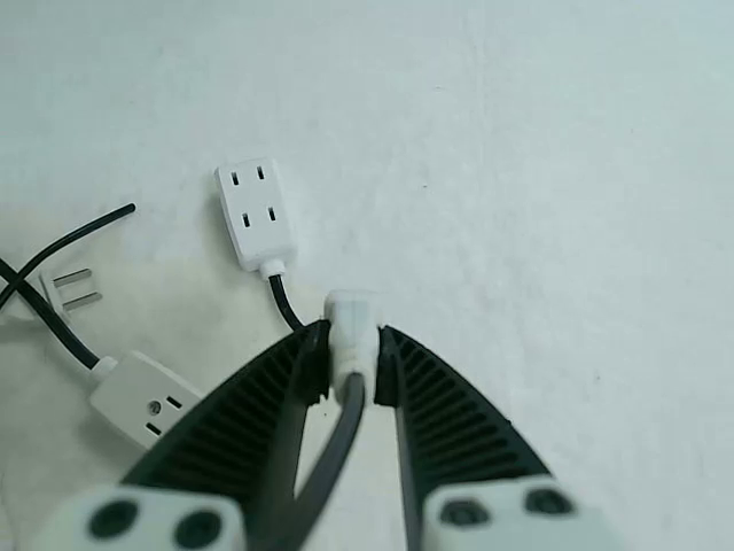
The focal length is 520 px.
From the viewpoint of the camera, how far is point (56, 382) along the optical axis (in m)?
0.228

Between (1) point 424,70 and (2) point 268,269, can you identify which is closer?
(2) point 268,269

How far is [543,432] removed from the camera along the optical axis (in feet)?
0.749

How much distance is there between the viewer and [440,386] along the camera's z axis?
110 mm

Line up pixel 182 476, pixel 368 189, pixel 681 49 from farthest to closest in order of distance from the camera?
pixel 681 49, pixel 368 189, pixel 182 476

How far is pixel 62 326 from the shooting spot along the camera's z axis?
0.759 feet

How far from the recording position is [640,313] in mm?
251

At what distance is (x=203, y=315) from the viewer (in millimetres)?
242

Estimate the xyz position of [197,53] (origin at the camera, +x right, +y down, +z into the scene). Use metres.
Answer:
(-0.094, -0.124, 0.302)

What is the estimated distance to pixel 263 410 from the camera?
0.331 feet

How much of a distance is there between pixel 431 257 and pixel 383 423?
0.083m

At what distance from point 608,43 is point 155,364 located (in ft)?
1.021

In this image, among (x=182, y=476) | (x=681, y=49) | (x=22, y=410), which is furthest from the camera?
(x=681, y=49)

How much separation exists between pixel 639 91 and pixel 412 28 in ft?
0.452

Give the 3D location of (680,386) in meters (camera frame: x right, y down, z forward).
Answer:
(0.146, 0.054, 0.238)

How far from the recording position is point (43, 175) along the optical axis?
26.8 cm

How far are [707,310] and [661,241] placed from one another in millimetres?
39

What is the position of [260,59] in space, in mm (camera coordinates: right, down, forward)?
(-58, -121, 302)

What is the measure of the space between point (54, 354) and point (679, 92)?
35.9 centimetres

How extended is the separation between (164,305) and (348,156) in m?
0.120

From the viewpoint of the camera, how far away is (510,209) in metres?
0.270

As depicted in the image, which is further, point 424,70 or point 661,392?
point 424,70

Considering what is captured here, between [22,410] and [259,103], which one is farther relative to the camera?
[259,103]
